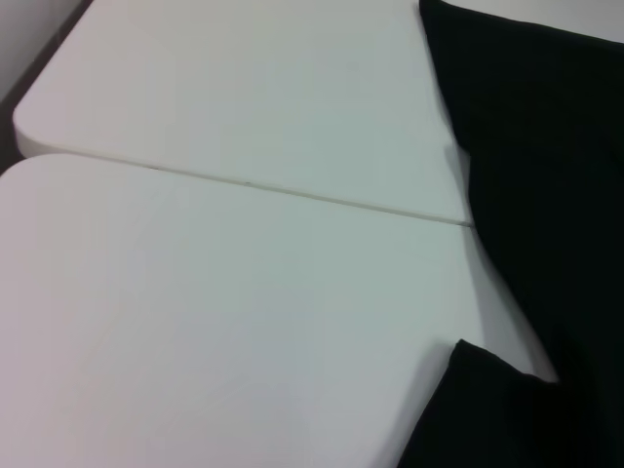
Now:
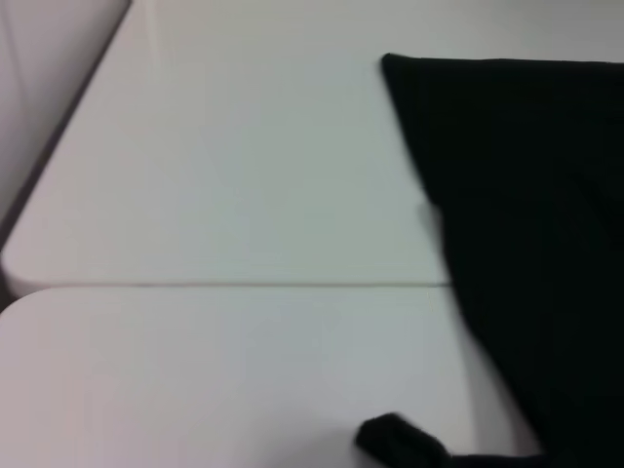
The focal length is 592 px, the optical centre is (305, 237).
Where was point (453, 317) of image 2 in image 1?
[471, 255]
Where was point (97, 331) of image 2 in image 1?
[104, 204]
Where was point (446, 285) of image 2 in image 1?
[466, 225]
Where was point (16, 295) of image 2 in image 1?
[22, 153]
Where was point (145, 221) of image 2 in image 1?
[164, 109]
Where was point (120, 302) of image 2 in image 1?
[131, 181]
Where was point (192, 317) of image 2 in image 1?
[205, 209]
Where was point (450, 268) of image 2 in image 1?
[472, 210]
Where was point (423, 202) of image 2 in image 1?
[451, 144]
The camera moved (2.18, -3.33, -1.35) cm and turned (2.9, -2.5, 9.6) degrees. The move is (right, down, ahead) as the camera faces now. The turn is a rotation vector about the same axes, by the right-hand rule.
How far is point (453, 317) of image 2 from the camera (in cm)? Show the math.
Same point in image 1: (471, 255)
Lens distortion: small
Without the rotation = (471, 255) rotated by (-2.9, 2.5, -9.6) degrees = (503, 255)
Shift in y = 255 - 317 = -62 px
Pixels from centre = 255 - 237 = 18 px
Depth = (focal length * move down - pixels from centre * move ahead) / shift = (592 * (-3.33) - 18 * (-1.35)) / (-62) = (-1971.36 - (-24.3)) / (-62) = -1947.06 / (-62) = 31.4 cm
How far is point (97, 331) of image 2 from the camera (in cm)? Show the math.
Same point in image 1: (104, 204)
Lens distortion: small
Without the rotation = (104, 204) rotated by (-2.9, 2.5, -9.6) degrees = (132, 265)
Shift in y = 265 - 331 = -66 px
Pixels from centre = 265 - 237 = 28 px
Depth = (focal length * move down - pixels from centre * move ahead) / shift = (592 * (-3.33) - 28 * (-1.35)) / (-66) = (-1971.36 - (-37.8)) / (-66) = -1933.56 / (-66) = 29.3 cm
